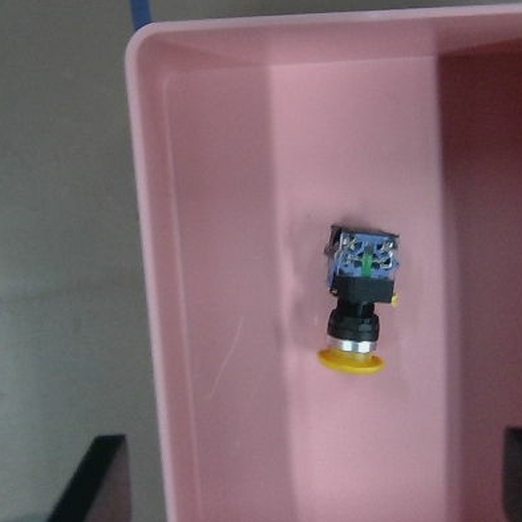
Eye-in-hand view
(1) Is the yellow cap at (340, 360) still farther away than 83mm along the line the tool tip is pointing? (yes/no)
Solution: Yes.
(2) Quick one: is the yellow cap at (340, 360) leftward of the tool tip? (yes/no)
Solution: No.
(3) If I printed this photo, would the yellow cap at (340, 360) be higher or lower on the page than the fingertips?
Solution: Higher.
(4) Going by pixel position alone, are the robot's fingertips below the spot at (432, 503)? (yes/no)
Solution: No.
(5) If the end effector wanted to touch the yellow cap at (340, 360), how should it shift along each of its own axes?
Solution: Right 29mm, down 39mm, forward 175mm.
